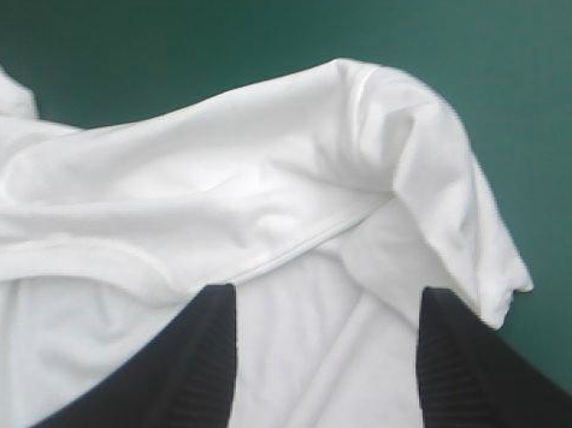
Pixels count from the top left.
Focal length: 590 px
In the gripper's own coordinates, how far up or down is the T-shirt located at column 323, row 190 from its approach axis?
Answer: 63 millimeters down
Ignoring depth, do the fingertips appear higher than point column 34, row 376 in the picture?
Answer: yes
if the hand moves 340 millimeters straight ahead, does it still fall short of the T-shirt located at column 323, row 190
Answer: no
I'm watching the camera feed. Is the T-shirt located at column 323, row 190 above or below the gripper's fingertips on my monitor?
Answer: above
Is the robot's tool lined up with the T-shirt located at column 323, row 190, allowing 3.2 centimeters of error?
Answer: no
